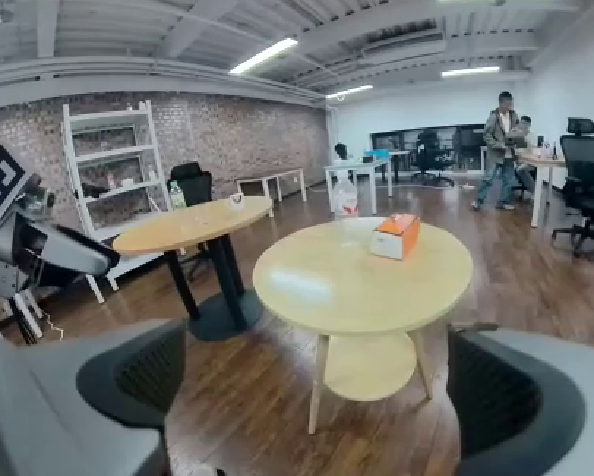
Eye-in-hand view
Q: In this picture, how far from the camera is the point at (214,164) (m)? A rough figure will do.
A: 3.7
Q: Compute the depth of the point at (221,164) in camera coordinates. I need it in m. A rough figure will do.
A: 3.8
Q: How far is the point at (120,277) from me, looking through this camera (m)? A rough figure will do.
A: 2.4
